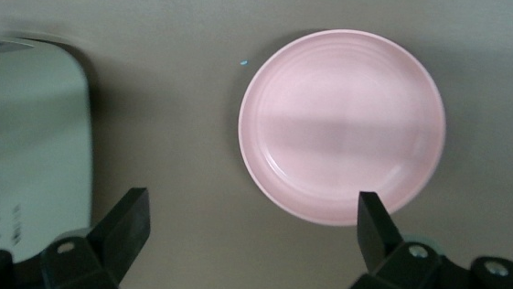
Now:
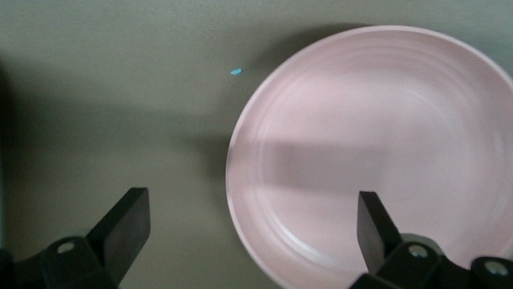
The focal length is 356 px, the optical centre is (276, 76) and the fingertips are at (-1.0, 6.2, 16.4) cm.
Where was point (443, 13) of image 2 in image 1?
[377, 21]
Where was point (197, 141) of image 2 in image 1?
[220, 110]
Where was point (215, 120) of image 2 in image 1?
[231, 95]
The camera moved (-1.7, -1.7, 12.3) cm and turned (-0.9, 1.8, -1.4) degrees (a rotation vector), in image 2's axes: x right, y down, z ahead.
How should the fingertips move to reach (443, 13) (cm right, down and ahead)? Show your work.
Same point in image 1: (377, 21)
Lens distortion: small
With the camera's turn undone = (377, 21) rotated by (0.9, -1.8, 1.4) degrees = (367, 18)
Parallax in x = 367 - 443 = -76 px
Pixels from centre = 367 - 276 = 91 px
Depth = (focal length · move right - pixels from centre · move ahead) / parallax = (356 · (-1.7) - 91 · 12.3) / (-76) = (-605.2 - 1119.3) / (-76) = -1724.5 / (-76) = 22.7 cm
Right of the camera = (x - centre x) · depth / focal length = (443 - 276) · 22.7 / 356 = 10.6 cm
Down from the camera = (y - centre y) · depth / focal length = (13 - 76) · 22.7 / 356 = -4.0 cm
From the fingertips = (right, down, depth) - fingertips = (10.6, -4.0, 22.7) - (-1.0, 6.2, 16.4) = (11.6, -10.2, 6.3) cm
Would closing now pinch that exact spot? no
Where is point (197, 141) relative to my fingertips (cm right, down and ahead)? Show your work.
Same point in image 1: (220, 110)
Lens distortion: small
With the camera's turn undone = (220, 110) rotated by (0.9, -1.8, 1.4) degrees = (208, 103)
Parallax in y = 103 - 141 = -38 px
Pixels from centre = 103 - 76 = 27 px
Depth = (focal length · move down - pixels from centre · move ahead) / parallax = (356 · (-1.7) - 27 · 12.3) / (-38) = (-605.2 - 332.1) / (-38) = -937.3 / (-38) = 24.7 cm
Right of the camera = (x - centre x) · depth / focal length = (197 - 276) · 24.7 / 356 = -5.5 cm
Down from the camera = (y - centre y) · depth / focal length = (141 - 76) · 24.7 / 356 = 4.5 cm
From the fingertips = (right, down, depth) - fingertips = (-5.5, 4.5, 24.7) - (-1.0, 6.2, 16.4) = (-4.5, -1.7, 8.3) cm
Would closing now pinch that exact spot? no
